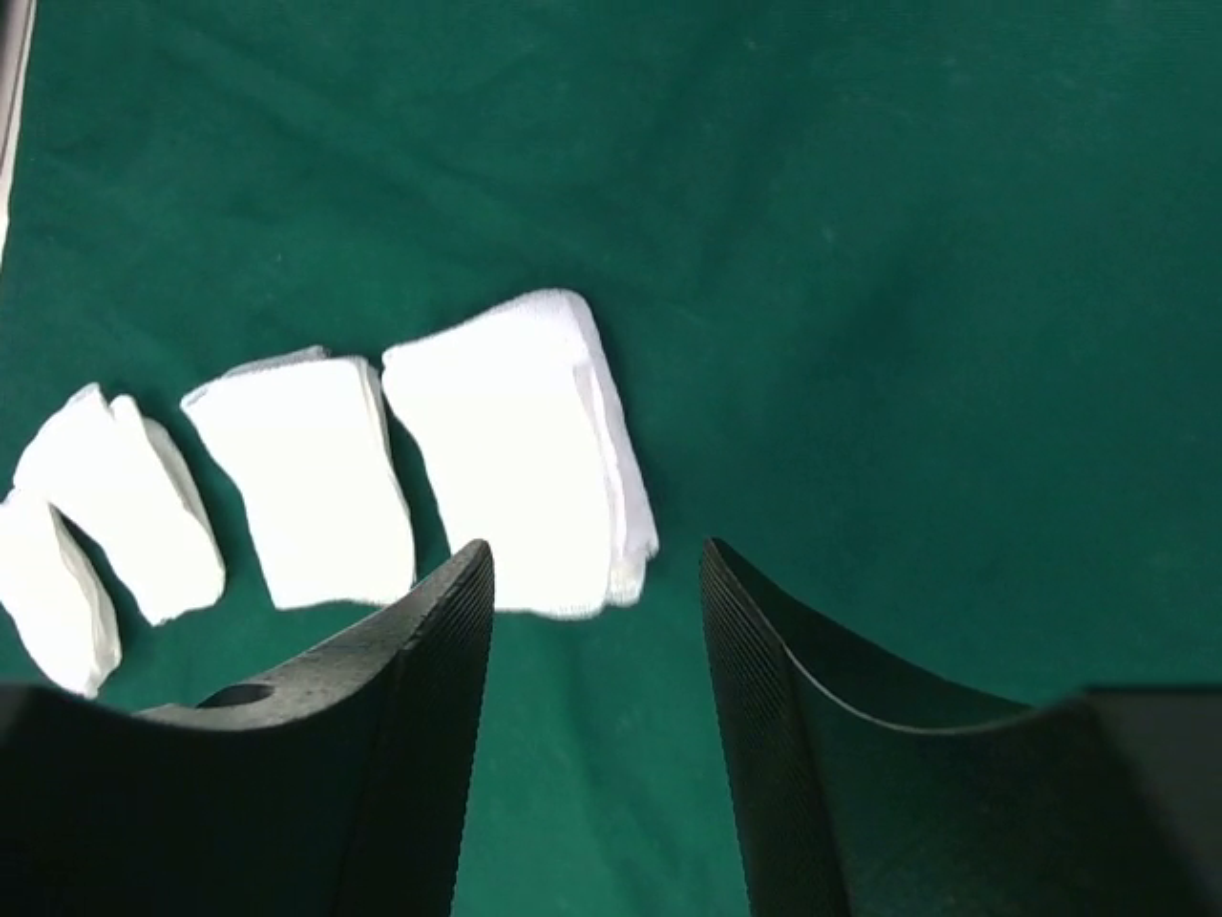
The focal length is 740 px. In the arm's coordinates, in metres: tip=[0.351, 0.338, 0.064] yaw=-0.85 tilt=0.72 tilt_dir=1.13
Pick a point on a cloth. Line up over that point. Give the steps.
Cloth: pixel (506, 400)
Where the gripper would land: (637, 516)
Gap right in the picture ≈ -0.031 m
Gap up in the picture ≈ 0.027 m
Picture right, in the arm's axes = (cos(yaw), sin(yaw)) = (cos(-0.85), sin(-0.85)) = (0.660, -0.751)
Picture up, in the arm's axes = (-sin(yaw), cos(yaw)) = (0.751, 0.660)
Move = gap right · picture right + gap up · picture up = -0.031 · (0.660, -0.751) + 0.027 · (0.751, 0.660) = (0.000, 0.041) m
New position = tip + move = (0.351, 0.338) + (0.000, 0.041) = (0.351, 0.379) m
Distance to move = √(0.000² + 0.041²) = 0.041 m
Already lined up (within 0.02 m)? 0.041 ≥ 0.02, so no
